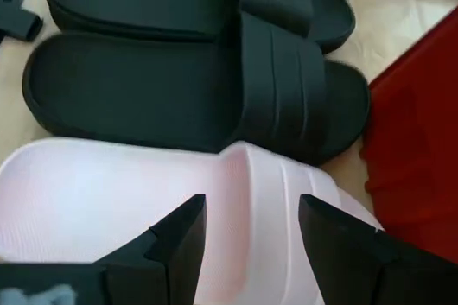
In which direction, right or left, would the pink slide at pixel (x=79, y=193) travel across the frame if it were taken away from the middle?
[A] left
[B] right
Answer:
A
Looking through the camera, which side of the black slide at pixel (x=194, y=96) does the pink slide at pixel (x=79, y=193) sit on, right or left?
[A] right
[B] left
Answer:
B
